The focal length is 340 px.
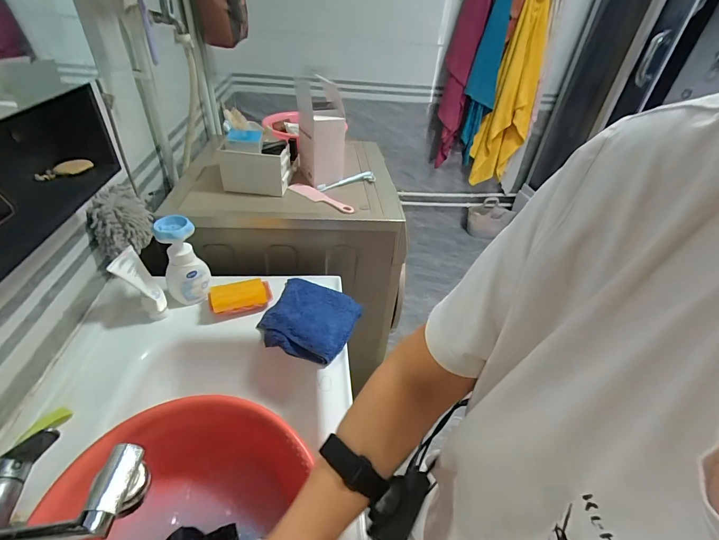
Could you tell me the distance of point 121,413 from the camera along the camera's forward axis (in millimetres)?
616

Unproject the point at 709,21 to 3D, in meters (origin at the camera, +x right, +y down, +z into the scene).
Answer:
(1.905, -1.347, 1.870)

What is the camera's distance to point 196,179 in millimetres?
986

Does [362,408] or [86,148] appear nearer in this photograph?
[362,408]

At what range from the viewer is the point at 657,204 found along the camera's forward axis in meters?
0.180

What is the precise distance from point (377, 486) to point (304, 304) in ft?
1.578

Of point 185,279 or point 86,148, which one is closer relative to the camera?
point 86,148

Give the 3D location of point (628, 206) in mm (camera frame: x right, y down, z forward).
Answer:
(148, -35, 189)

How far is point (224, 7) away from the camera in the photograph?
106.8 cm

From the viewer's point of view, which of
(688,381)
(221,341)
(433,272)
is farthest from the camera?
(433,272)

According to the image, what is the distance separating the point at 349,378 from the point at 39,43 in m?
2.312

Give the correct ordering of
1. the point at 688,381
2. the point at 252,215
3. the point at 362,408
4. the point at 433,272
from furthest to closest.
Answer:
the point at 433,272, the point at 252,215, the point at 362,408, the point at 688,381

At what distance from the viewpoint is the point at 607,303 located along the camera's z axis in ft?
0.639

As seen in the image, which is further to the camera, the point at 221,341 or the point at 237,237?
the point at 237,237

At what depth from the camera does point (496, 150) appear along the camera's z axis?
2.282 m

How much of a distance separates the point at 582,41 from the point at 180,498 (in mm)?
2724

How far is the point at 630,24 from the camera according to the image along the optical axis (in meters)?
1.973

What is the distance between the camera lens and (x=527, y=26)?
6.161 feet

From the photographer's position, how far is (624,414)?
0.183m

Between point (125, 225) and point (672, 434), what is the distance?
2.714 ft

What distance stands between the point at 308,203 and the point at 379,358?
2.131 feet

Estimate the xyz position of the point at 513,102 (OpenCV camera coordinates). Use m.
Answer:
(0.912, -0.991, 2.042)

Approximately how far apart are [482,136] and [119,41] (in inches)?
79.44
